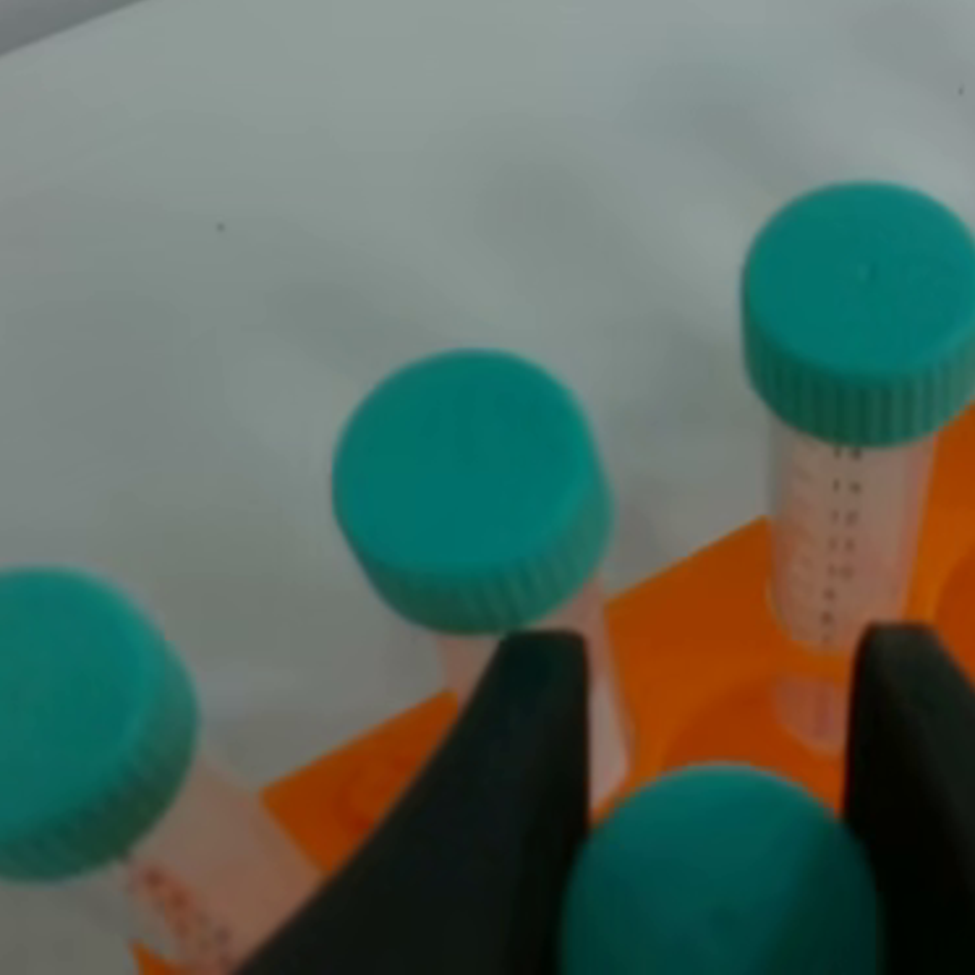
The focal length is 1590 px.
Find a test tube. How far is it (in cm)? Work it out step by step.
Pixel: (714, 876)
Edge pixels: (573, 870), (869, 870)
Span in the image = 869 - 573 = 296 px
Physical span ≈ 2.0 cm
Distance = focal length × physical span / span in the image = 1590 × 2.0 / 296 = 10.7 cm
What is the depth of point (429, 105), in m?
0.329
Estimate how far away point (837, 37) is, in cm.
33.5
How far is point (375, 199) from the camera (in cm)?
31.4
